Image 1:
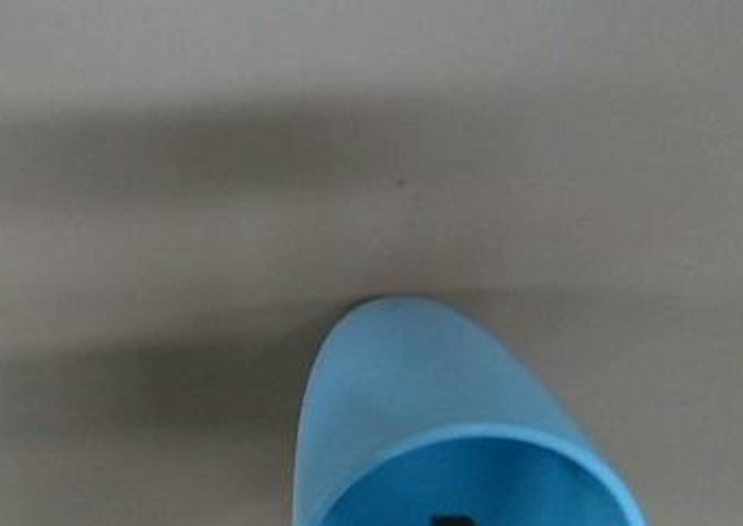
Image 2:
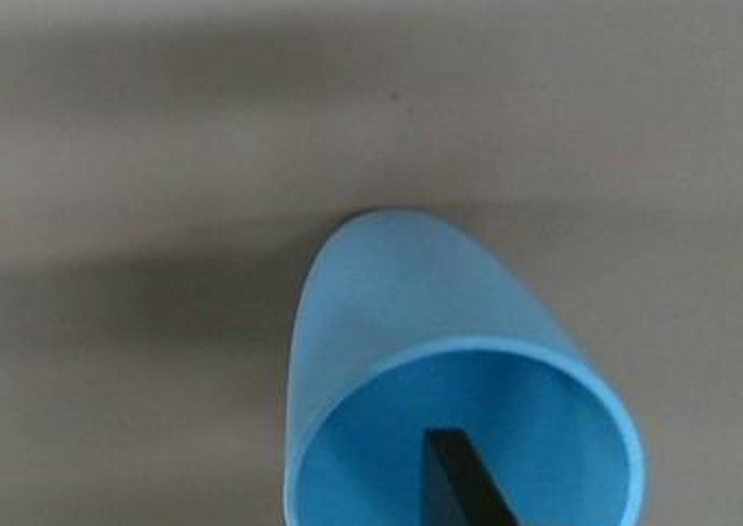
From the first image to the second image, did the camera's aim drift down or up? down
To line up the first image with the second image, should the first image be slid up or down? up
